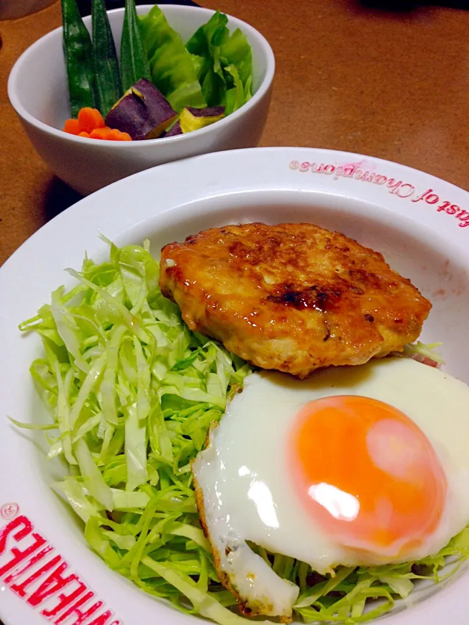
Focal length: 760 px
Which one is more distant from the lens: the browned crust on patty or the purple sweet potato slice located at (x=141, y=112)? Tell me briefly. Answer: Farther: the purple sweet potato slice
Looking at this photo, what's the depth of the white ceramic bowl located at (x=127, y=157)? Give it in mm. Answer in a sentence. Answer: Its depth is about 296 mm.
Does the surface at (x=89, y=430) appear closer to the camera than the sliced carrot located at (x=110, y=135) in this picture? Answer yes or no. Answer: Yes.
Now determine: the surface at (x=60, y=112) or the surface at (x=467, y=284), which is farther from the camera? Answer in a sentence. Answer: The surface at (x=60, y=112), it's more distant.
